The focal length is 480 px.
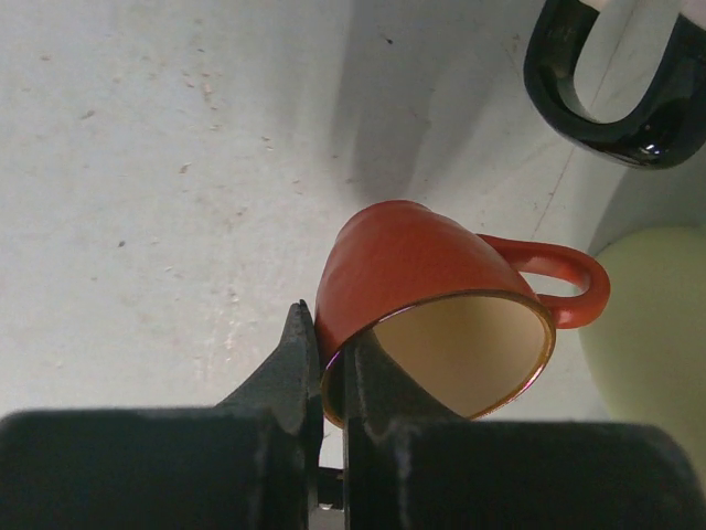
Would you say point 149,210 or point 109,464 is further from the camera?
point 149,210

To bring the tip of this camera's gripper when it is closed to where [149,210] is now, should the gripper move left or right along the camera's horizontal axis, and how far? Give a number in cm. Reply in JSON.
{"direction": "left", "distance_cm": 7.0}

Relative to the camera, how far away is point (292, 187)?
0.571ft

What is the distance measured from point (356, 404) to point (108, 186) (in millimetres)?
138

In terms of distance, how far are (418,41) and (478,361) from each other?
0.102m

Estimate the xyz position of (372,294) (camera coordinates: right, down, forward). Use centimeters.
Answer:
(0.5, 0.7, 11.5)

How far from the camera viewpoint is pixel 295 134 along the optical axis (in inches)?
6.44

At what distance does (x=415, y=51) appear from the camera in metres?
0.152

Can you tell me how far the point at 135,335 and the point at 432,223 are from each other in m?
0.146

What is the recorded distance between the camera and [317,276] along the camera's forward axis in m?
0.195

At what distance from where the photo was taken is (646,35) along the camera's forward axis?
0.153 m

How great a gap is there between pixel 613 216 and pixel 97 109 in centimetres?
19.3

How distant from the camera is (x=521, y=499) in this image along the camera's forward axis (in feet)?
0.102

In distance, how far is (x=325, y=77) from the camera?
0.154 m

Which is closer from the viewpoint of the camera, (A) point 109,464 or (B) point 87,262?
(A) point 109,464

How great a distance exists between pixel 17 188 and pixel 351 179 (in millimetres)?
122

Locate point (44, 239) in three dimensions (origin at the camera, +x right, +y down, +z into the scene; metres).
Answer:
(-0.120, -0.010, 0.180)

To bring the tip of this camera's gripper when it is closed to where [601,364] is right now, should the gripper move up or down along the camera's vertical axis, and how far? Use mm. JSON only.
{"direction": "down", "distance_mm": 20}

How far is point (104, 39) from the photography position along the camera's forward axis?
14.4 cm

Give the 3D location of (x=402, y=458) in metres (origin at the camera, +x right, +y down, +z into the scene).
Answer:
(0.003, 0.014, 0.033)

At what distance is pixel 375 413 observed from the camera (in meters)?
0.074

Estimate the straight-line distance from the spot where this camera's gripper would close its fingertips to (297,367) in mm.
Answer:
53

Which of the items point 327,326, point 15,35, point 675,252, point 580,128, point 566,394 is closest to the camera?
point 580,128

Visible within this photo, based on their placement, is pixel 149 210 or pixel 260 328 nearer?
pixel 149 210

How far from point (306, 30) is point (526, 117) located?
8.0 centimetres

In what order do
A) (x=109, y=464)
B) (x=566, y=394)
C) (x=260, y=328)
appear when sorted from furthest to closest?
1. (x=566, y=394)
2. (x=260, y=328)
3. (x=109, y=464)

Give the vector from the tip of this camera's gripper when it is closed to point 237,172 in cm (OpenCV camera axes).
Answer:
(-3.6, -5.0, 2.1)
